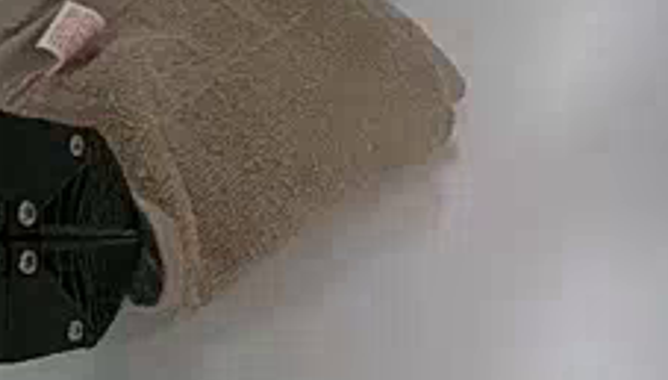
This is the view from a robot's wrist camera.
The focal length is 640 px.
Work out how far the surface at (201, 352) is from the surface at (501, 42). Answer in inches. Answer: 11.7
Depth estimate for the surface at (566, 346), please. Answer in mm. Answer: 293
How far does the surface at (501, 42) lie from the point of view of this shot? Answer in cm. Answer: 42.5
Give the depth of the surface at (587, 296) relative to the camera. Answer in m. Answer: 0.317
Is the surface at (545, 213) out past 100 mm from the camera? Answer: yes
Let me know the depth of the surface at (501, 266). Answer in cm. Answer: 30.7
